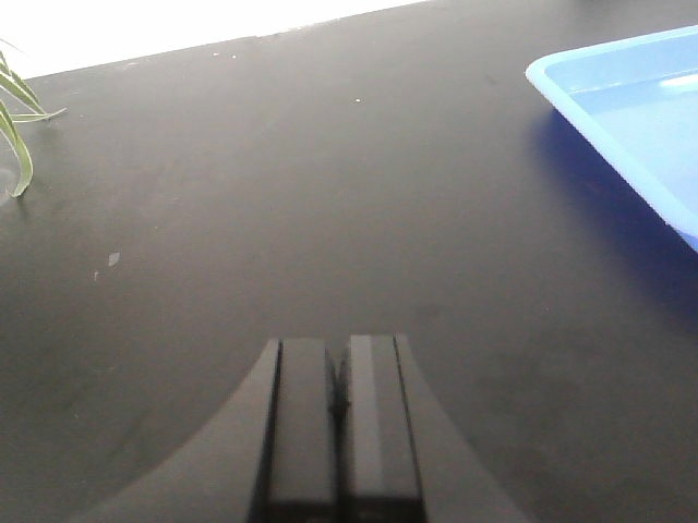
The straight-line distance between the surface at (x=630, y=286) and the surface at (x=356, y=80) is 374 millimeters.
The distance between the lens and the surface at (x=478, y=250) is 323 millimeters.
The depth of the surface at (x=356, y=80) is 571 millimeters.
Of the surface at (x=630, y=286) and the surface at (x=281, y=367), the more distant from the viewpoint is the surface at (x=630, y=286).
Measured from the camera, the farther of the surface at (x=527, y=230) and the surface at (x=317, y=440) is the surface at (x=527, y=230).
In camera coordinates, the surface at (x=46, y=82) has a depth of 750 millimeters.
The distance separating the surface at (x=281, y=367) and the surface at (x=527, y=230) is roughly 262 millimeters.
